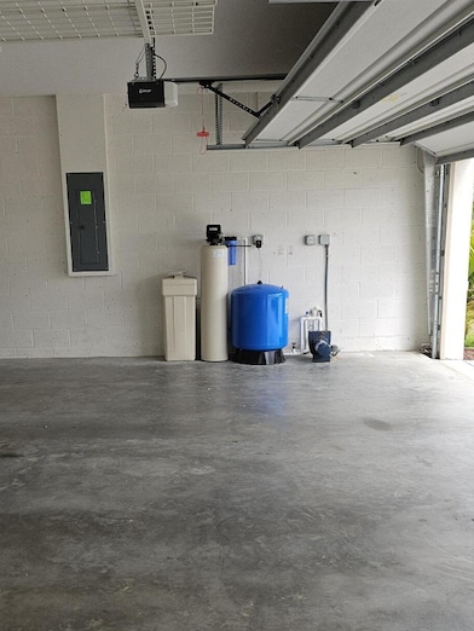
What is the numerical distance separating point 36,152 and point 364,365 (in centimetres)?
438

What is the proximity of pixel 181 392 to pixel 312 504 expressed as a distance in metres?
2.80

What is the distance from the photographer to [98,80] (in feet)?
23.4

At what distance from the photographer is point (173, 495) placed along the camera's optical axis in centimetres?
400

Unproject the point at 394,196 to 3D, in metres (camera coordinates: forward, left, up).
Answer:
(8.22, -1.77, 1.33)

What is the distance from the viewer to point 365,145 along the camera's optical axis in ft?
26.7

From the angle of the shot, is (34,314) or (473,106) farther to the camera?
(34,314)

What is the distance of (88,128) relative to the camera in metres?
7.87

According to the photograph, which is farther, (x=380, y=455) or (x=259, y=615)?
(x=380, y=455)

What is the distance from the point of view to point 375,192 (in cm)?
822

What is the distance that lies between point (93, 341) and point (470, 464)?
195 inches

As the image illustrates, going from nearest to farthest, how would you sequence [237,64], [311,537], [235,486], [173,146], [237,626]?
[237,626] < [311,537] < [235,486] < [237,64] < [173,146]

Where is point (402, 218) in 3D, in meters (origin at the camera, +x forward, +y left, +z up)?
(8.23, -1.86, 1.08)

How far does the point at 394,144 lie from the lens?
8125 mm

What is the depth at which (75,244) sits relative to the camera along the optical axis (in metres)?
8.00

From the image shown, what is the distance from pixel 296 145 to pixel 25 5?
14.4 feet

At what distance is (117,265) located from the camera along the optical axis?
26.8 feet

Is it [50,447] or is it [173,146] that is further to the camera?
[173,146]

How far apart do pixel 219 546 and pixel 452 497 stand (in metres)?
1.46

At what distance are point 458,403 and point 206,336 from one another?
2.92 metres

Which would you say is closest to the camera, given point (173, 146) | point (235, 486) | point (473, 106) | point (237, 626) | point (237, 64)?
point (237, 626)

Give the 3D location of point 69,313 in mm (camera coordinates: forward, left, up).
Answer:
(8179, 1987, 19)

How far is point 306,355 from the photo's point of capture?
8199 millimetres
